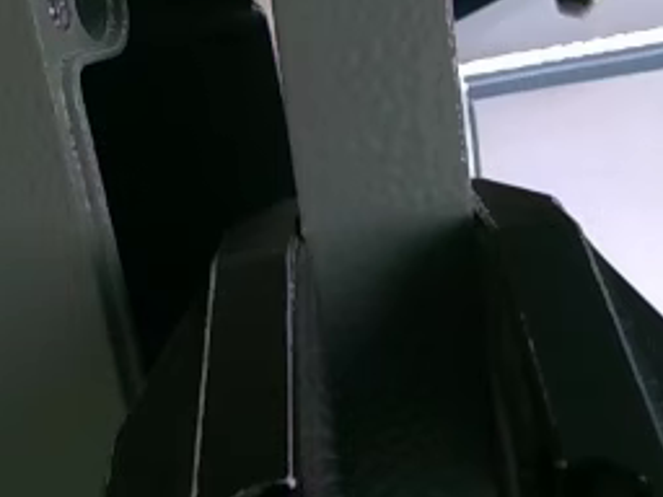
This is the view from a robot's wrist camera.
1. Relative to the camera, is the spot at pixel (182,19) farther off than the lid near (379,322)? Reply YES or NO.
YES.
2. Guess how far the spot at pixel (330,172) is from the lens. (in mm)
93 millimeters.
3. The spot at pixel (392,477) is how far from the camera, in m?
0.096 meters.
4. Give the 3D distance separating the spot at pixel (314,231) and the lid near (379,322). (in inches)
0.4 inches.
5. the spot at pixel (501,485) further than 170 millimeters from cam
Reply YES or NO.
NO.
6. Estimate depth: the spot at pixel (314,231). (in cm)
9.3 centimeters.
